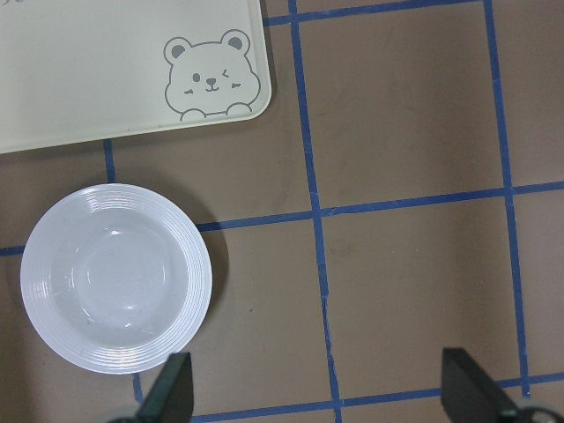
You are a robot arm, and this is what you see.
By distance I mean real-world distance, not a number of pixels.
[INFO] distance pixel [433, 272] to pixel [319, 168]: 19 centimeters
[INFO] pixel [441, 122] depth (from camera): 50 centimeters
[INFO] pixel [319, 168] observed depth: 50 centimeters
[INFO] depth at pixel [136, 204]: 48 centimeters
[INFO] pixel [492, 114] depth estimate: 50 centimeters
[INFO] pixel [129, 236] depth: 50 centimeters
